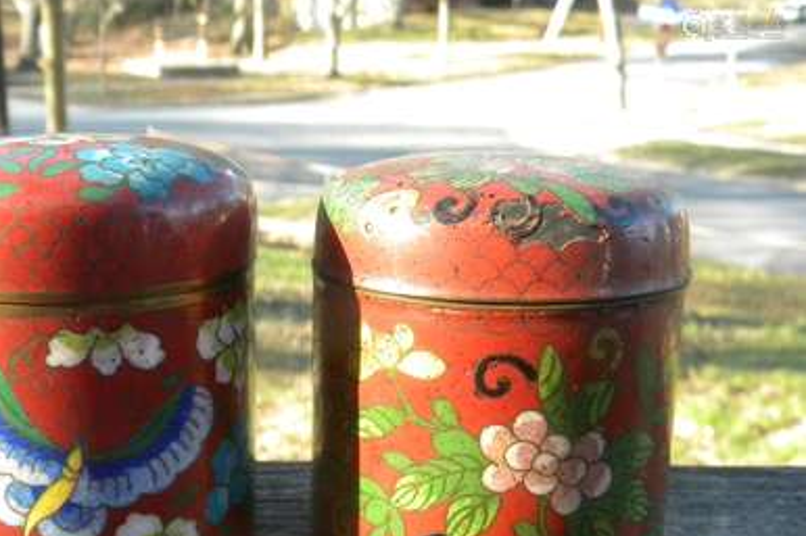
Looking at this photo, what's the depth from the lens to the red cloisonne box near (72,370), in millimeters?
The camera is 372 millimeters from the red cloisonne box near (72,370).

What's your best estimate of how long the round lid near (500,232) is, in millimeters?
Maybe 72 millimeters.

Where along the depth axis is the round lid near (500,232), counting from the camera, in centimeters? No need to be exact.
About 37 centimeters.

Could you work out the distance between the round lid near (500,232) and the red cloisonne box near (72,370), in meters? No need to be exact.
About 0.09 meters apart.

